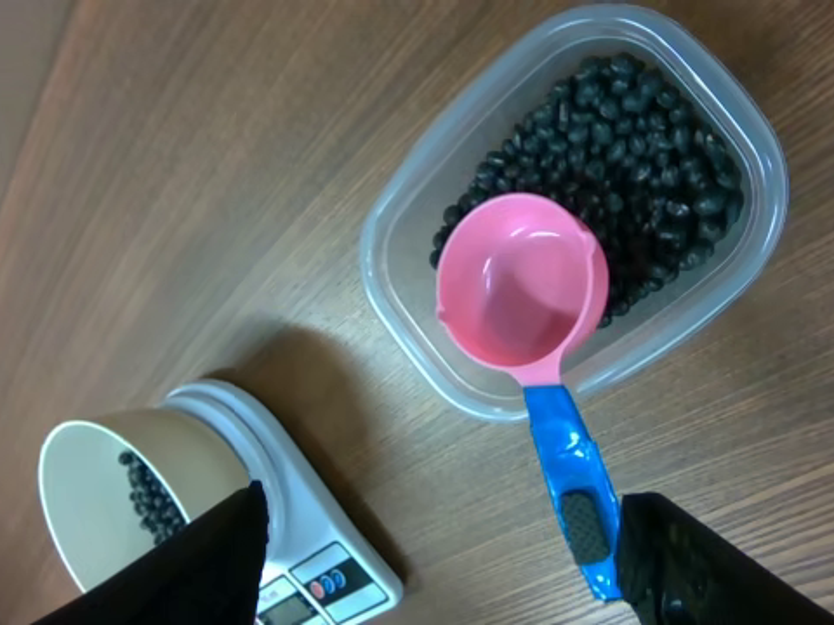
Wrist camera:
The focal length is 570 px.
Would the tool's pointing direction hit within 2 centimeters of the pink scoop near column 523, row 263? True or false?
false
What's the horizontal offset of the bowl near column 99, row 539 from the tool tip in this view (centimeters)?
left 26.2 centimeters
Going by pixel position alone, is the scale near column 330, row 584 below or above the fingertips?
below
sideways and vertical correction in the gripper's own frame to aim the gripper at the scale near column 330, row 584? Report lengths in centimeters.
left 8.7 centimeters and down 27.3 centimeters
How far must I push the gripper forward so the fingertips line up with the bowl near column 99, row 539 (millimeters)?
232 millimeters
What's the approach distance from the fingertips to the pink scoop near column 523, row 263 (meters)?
0.175 meters
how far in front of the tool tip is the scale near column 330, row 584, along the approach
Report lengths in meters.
0.211 meters
